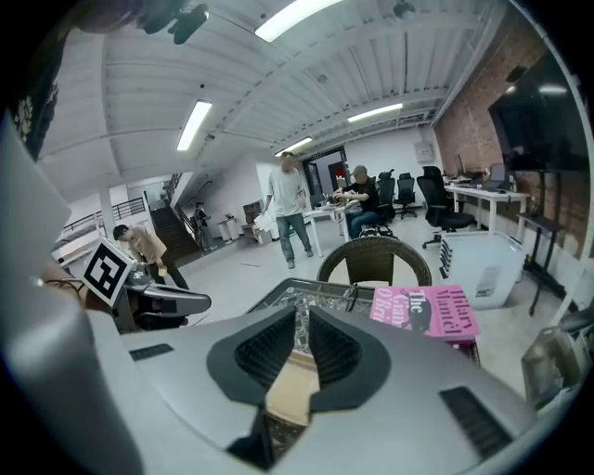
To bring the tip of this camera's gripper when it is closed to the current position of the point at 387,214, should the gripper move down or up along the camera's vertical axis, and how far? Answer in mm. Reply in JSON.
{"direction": "up", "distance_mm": 405}

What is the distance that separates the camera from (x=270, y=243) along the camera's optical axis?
4032 millimetres

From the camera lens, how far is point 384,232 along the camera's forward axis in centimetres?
222.0

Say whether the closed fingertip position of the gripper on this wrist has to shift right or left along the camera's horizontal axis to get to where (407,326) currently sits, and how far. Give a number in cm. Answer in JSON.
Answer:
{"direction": "right", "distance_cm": 22.8}

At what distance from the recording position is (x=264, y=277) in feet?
6.87

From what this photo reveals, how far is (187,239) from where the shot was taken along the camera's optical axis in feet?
16.43

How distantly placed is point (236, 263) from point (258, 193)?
2.05 metres

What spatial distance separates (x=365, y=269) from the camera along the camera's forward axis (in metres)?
0.77

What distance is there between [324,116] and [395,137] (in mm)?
2344

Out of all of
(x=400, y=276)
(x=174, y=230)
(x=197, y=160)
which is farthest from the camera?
(x=174, y=230)

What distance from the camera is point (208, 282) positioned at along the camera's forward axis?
2330mm

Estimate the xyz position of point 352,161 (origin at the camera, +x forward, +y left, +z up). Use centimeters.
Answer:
(415.4, -170.8, 253.5)

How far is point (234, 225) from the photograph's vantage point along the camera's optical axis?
467.5cm

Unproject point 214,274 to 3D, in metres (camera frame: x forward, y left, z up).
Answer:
(2.667, 1.825, -0.764)

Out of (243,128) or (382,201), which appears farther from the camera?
(243,128)

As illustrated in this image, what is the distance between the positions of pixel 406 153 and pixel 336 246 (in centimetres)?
371.8

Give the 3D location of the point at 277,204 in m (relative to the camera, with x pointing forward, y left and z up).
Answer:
(2.090, 0.360, 0.516)

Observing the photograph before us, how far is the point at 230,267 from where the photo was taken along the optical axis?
9.281ft

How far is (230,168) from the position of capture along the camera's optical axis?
4.00m

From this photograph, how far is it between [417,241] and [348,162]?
11.615 feet

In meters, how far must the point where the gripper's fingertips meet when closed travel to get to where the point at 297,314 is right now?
0.35

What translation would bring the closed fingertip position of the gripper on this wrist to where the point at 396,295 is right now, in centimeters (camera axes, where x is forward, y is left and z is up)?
(20.2, -25.7, -9.6)

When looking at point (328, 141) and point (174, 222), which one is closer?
point (328, 141)

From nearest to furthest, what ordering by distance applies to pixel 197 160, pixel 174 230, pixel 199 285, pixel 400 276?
pixel 400 276 < pixel 199 285 < pixel 197 160 < pixel 174 230

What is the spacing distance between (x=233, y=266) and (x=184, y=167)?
2956mm

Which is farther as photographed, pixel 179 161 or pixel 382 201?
pixel 179 161

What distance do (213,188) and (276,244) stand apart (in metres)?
3.55
